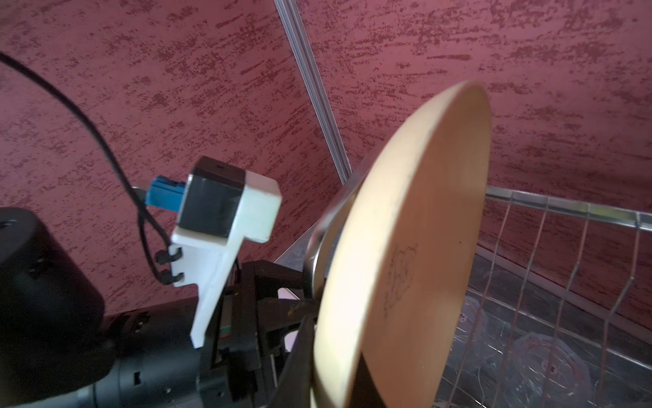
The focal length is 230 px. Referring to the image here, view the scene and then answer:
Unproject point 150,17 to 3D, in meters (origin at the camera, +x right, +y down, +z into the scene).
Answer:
(-0.303, -0.298, 0.404)

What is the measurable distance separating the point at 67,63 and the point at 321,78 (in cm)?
48.1

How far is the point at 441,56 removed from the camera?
0.338 m

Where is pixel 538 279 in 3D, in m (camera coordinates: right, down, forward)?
(0.421, 0.148, 0.443)

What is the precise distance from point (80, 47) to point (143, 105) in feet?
0.340

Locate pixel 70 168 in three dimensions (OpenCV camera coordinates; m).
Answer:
(-0.449, -0.049, 0.408)

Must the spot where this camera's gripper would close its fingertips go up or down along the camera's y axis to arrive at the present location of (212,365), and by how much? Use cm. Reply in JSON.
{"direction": "down", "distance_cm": 2.7}

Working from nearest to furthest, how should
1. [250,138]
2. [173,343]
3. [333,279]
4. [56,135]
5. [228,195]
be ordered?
[333,279]
[228,195]
[173,343]
[56,135]
[250,138]

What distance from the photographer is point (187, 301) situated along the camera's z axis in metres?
0.154

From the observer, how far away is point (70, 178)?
1.354 feet

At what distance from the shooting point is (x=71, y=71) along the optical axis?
370mm

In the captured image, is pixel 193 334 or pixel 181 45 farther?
pixel 181 45

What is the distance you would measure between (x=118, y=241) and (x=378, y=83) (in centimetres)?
62.7

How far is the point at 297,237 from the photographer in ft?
2.608

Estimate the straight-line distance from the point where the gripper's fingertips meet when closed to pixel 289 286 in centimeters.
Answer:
8.5

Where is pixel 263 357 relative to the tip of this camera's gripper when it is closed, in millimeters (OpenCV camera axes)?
(-33, 35, 37)

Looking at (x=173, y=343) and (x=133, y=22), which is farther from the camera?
(x=133, y=22)

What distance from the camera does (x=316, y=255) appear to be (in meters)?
0.160

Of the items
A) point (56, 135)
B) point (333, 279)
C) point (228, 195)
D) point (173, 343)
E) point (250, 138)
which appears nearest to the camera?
point (333, 279)

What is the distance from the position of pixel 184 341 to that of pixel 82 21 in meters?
0.505

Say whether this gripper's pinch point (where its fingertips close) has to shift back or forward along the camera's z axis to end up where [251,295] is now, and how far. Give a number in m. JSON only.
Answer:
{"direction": "forward", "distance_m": 0.054}

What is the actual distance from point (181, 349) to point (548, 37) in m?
0.417

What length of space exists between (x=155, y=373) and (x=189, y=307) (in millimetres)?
34

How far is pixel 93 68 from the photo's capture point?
15.14 inches

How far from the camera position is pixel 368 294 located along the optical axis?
59 millimetres

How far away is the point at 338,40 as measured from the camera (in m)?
0.479
